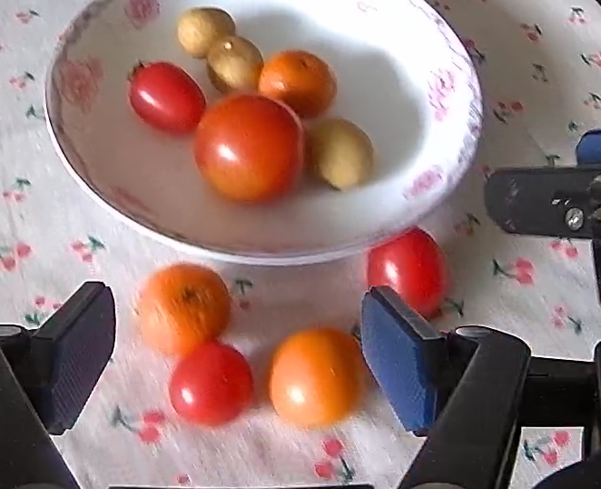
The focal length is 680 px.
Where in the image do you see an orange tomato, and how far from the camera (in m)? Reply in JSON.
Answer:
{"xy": [315, 377], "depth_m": 0.217}

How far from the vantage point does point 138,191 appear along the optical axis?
0.850ft

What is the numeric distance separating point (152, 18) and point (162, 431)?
0.639 ft

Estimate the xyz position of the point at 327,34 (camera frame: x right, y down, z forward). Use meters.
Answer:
(0.014, -0.103, 0.326)

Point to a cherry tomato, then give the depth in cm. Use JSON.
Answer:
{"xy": [165, 95], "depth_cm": 27.2}

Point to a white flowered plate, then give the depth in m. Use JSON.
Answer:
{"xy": [445, 84], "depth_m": 0.295}

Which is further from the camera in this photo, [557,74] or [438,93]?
[557,74]

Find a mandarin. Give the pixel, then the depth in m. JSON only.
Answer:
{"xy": [183, 309], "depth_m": 0.227}

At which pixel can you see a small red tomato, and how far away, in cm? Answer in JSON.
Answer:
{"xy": [211, 382], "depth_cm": 21.7}

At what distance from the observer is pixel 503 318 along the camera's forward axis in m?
0.264

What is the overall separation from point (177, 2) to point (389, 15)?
4.17 inches

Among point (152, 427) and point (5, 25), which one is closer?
point (152, 427)

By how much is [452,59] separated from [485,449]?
251 mm

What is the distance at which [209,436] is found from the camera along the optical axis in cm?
22.9

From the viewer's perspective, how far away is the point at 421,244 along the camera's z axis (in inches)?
9.59

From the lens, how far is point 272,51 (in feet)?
1.045

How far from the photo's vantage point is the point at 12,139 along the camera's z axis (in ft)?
0.939

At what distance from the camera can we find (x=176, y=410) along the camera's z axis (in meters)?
0.218

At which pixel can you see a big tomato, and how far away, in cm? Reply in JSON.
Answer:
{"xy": [250, 148], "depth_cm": 24.6}

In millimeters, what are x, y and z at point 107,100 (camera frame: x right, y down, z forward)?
(-84, -62, 283)

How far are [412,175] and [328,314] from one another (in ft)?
0.221

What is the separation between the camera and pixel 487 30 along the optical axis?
1.160 ft

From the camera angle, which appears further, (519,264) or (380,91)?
(380,91)
